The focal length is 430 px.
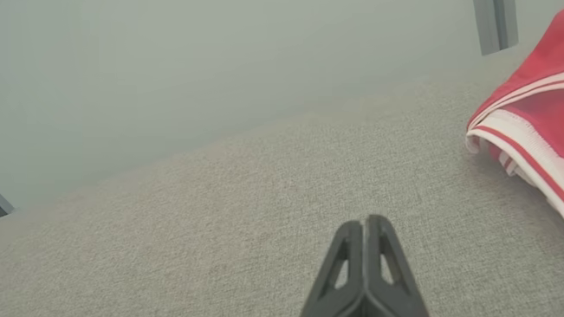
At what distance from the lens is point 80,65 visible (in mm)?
723

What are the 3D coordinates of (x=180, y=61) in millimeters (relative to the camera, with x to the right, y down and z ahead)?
(-155, -152, 710)

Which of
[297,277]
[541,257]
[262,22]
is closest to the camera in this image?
[541,257]

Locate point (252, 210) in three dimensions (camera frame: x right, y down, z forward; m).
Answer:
(-0.020, 0.037, 0.312)

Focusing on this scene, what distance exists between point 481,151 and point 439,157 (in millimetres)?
27

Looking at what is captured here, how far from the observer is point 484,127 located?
22.7cm

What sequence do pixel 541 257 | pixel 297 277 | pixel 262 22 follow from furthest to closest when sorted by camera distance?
pixel 262 22 > pixel 297 277 > pixel 541 257

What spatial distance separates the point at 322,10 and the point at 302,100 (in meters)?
0.151

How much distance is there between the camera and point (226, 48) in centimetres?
69.2

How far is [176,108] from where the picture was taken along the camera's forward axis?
75.3cm

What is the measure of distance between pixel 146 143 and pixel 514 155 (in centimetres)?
68.1

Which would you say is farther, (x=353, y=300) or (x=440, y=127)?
(x=440, y=127)

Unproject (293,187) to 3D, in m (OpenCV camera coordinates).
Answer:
(0.009, 0.021, 0.313)

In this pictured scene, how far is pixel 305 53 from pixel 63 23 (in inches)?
14.05

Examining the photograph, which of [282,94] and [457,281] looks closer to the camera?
[457,281]

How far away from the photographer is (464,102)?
1.058ft

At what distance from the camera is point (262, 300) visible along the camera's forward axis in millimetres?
237

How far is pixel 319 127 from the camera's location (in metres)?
0.380

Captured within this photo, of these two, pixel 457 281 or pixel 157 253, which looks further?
pixel 157 253

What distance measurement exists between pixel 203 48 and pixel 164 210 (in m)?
0.392

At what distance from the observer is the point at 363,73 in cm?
68.8

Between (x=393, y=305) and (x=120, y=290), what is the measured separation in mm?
264

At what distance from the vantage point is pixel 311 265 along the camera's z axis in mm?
242
